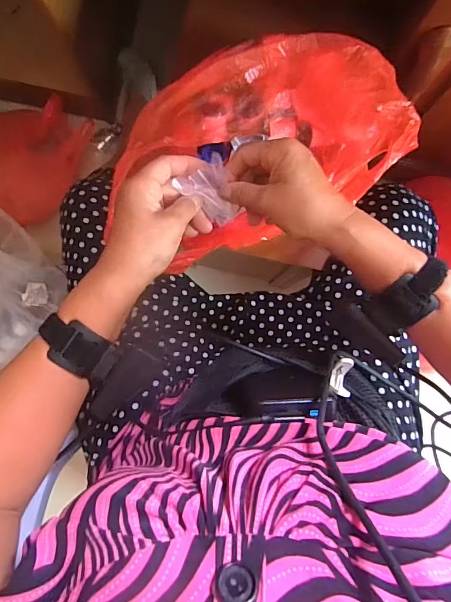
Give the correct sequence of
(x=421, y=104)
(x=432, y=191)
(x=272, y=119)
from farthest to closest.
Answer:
1. (x=432, y=191)
2. (x=421, y=104)
3. (x=272, y=119)

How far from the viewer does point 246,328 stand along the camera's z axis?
552 mm

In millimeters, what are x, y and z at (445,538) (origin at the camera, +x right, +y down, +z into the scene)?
(117, 126, 217)

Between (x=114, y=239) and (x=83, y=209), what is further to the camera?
(x=83, y=209)

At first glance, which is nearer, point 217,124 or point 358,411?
point 358,411

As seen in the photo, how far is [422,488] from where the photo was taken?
23.7 cm

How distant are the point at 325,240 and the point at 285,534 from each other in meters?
0.220

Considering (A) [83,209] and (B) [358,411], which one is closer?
(B) [358,411]

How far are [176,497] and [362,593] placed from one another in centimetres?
10.5

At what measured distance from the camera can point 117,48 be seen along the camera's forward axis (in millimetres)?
850

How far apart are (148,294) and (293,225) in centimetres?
22.9

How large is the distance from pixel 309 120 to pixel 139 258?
27.6 cm

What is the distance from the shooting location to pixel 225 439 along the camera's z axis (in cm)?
31.9

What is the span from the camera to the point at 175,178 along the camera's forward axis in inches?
14.97

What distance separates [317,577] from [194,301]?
1.209 ft

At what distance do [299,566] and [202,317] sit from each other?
0.350 meters

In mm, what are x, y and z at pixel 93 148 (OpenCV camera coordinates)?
(-293, -339, 906)

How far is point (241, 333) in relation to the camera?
0.550m

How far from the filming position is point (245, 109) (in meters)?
0.472

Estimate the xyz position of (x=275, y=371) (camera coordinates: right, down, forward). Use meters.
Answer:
(0.047, 0.066, 0.386)

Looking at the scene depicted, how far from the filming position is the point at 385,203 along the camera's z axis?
20.29 inches

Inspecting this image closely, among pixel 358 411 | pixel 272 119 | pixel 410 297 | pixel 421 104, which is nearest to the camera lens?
pixel 410 297

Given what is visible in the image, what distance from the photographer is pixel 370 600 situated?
19.3 cm
